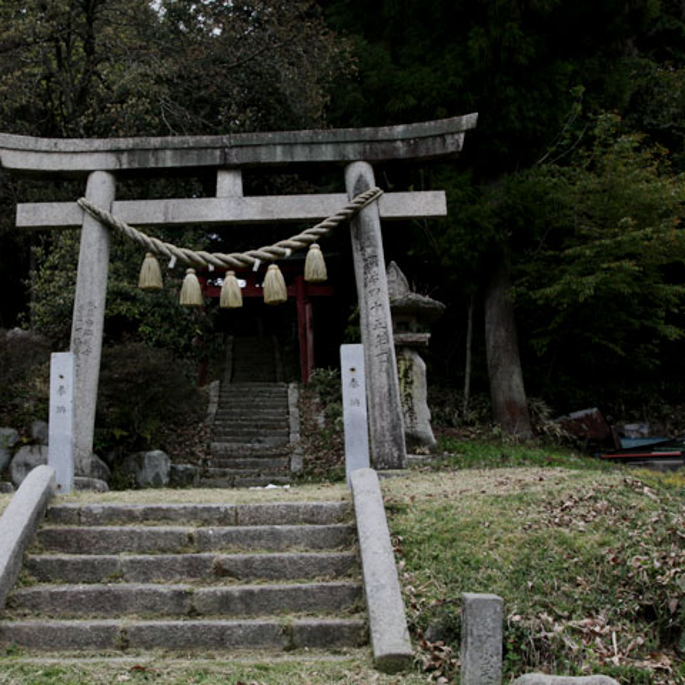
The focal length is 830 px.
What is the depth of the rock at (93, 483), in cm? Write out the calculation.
Endpoints: (74, 483), (108, 486)
Actual size ≈ 35.4 cm
Apparent size = √((108 − 74)² + (486 − 483)²) = 34 px
Distance = focal length × actual size ÷ apparent size = 830 × 35.4 ÷ 34 = 864.2 cm
